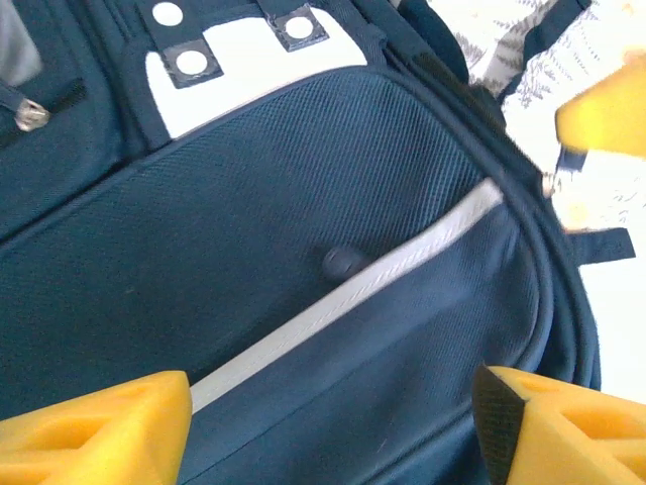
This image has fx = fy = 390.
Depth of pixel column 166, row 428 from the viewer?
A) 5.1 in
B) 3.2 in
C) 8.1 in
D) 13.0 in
B
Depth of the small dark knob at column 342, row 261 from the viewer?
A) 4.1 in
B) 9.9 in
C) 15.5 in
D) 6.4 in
D
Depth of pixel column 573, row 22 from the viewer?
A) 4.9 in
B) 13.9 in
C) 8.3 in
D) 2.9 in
B
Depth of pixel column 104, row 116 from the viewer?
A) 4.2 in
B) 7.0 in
B
